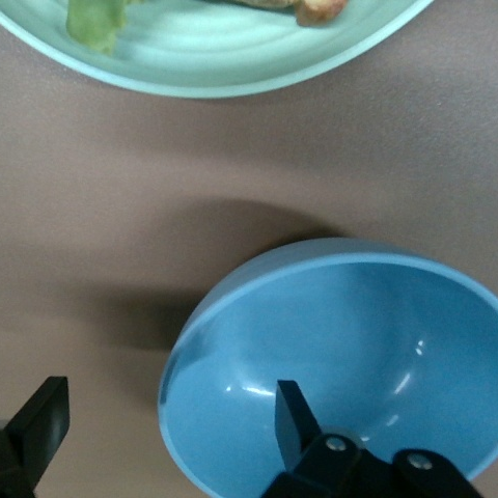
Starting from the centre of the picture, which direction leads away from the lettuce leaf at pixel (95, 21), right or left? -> right
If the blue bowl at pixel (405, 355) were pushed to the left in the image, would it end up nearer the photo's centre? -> yes
